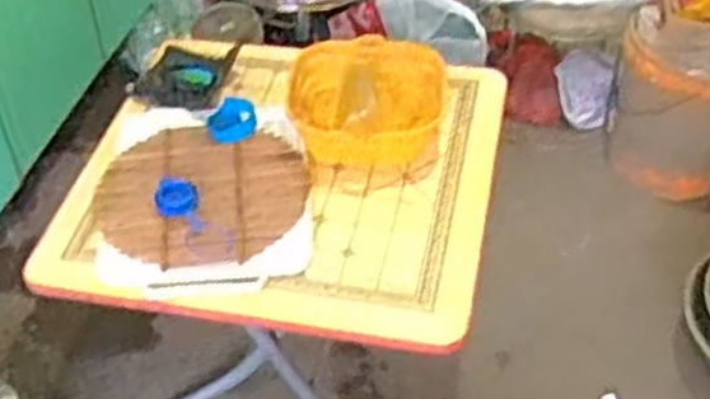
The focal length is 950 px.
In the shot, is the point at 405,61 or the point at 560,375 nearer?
the point at 405,61

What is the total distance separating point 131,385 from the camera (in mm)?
1692

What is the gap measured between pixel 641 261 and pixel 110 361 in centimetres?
111.1

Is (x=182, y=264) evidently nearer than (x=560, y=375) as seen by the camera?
Yes

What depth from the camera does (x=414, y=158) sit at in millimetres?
1426

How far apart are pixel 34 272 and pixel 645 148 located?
1.27 meters

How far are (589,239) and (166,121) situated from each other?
0.97m

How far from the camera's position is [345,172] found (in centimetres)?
140.6

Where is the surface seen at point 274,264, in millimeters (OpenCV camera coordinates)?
(-108, 89, 1263)

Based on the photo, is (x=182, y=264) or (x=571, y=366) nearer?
(x=182, y=264)

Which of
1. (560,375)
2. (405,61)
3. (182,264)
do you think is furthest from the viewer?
(560,375)

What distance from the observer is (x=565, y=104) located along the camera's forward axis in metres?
2.20

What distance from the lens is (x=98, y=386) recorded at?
1.70 meters

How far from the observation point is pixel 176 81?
1559 millimetres

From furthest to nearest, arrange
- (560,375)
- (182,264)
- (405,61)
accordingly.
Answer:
(560,375) → (405,61) → (182,264)

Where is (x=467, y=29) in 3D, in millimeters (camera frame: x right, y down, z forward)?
(234, -352, 2016)

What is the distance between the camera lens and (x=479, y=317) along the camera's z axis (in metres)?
1.70

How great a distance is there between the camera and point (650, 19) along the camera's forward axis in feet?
6.08

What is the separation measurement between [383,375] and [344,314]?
0.42 m

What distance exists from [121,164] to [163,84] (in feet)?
0.63

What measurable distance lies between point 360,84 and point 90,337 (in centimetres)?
74.2

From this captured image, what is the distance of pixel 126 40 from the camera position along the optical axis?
2410mm

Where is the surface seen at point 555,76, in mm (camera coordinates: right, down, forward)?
(459, -278, 2211)
